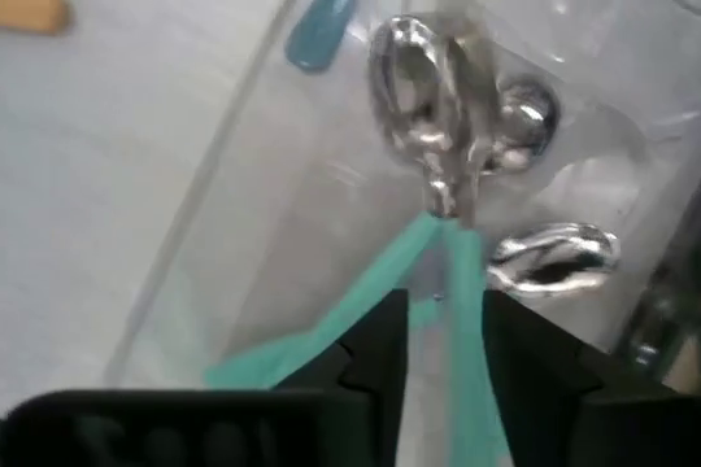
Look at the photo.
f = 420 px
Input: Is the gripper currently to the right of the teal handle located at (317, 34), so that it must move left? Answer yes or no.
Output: Yes
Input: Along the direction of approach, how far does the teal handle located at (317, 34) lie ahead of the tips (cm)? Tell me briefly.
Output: The axial distance from the jaws to the teal handle located at (317, 34) is 12.1 centimetres.
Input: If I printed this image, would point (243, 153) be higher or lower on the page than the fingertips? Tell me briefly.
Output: In the image, point (243, 153) appears higher than the fingertips.
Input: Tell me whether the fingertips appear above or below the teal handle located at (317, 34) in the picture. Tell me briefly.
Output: In the picture, the fingertips are below the teal handle located at (317, 34).
